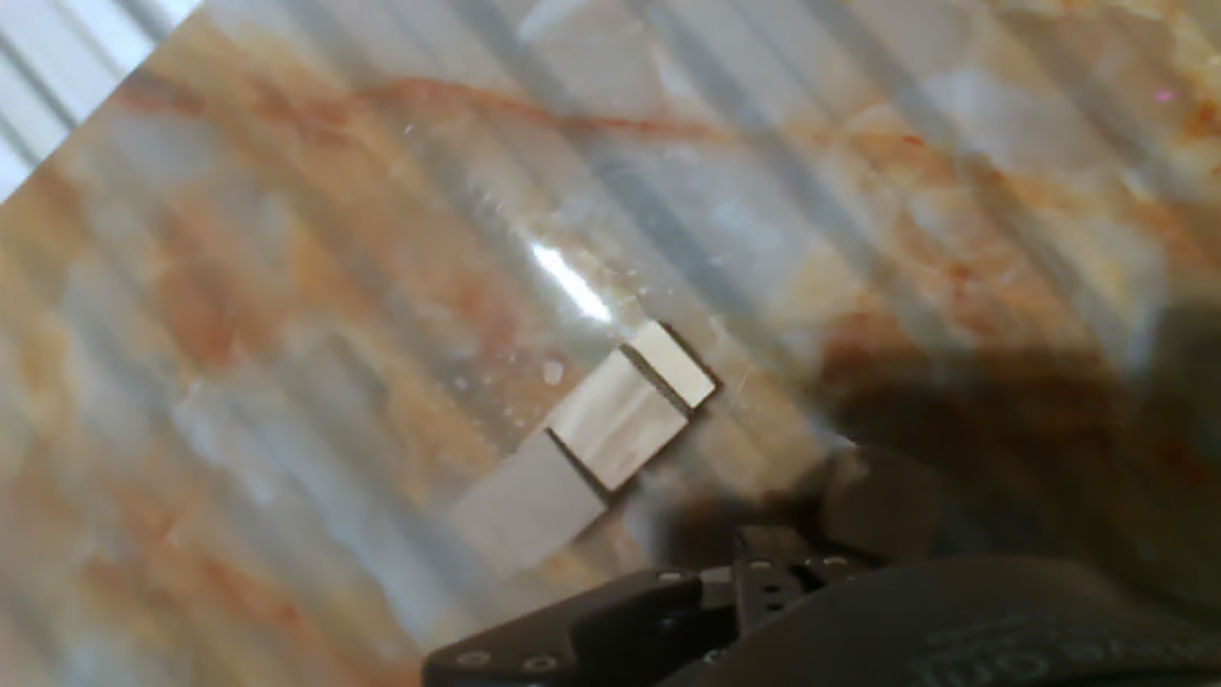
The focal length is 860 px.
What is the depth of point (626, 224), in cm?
29.7
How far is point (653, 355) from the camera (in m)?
0.266
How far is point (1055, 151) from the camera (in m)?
0.287
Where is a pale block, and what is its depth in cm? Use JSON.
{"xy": [527, 508], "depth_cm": 24.3}
